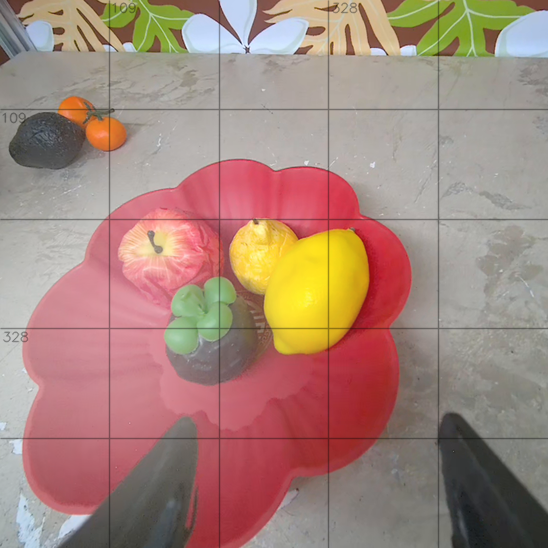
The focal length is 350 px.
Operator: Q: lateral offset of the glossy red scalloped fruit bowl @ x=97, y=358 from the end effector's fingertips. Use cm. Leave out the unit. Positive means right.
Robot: -15.1
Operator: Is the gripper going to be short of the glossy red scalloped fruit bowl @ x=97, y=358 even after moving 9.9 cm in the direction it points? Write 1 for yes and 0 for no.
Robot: 1
